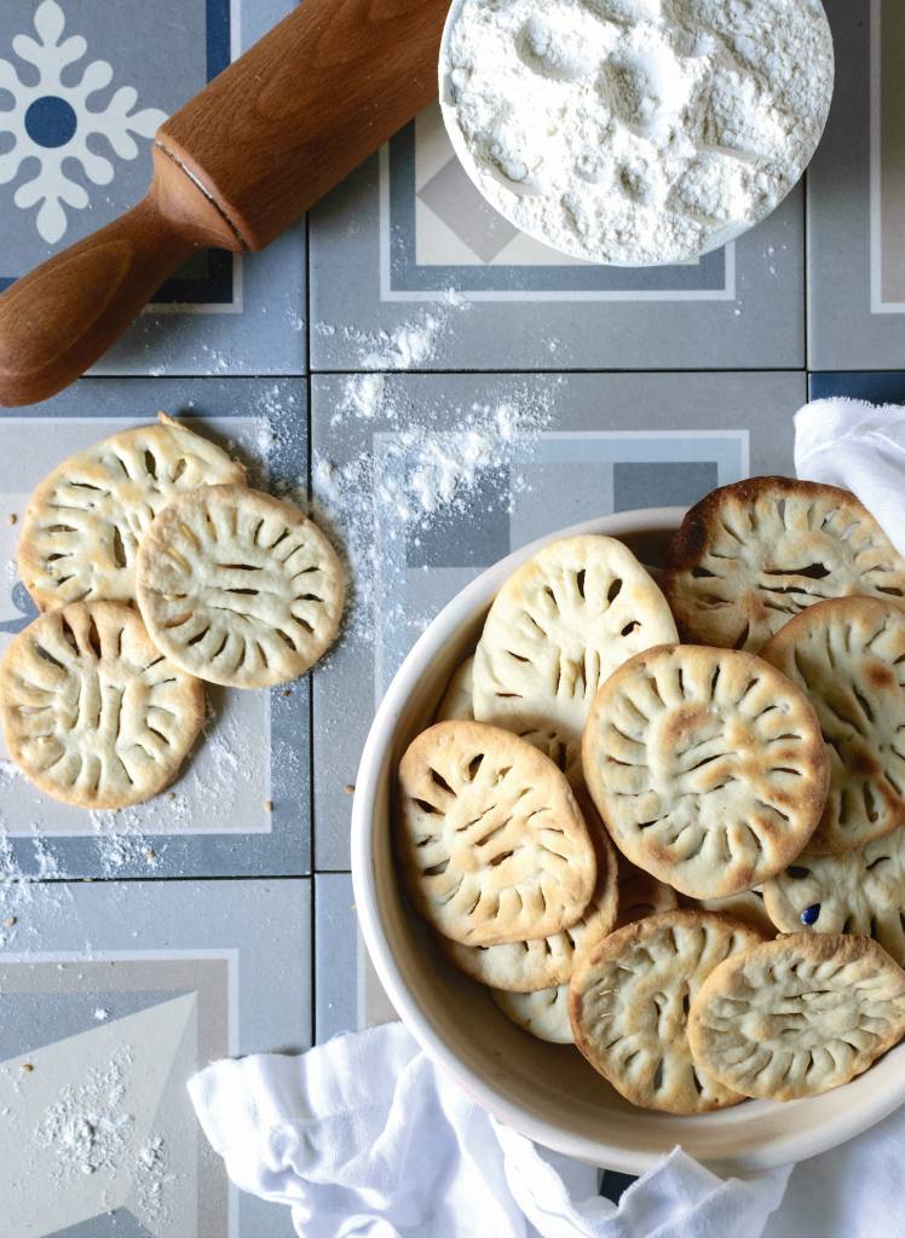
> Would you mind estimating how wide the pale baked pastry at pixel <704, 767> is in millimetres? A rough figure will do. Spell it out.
ninety-three millimetres
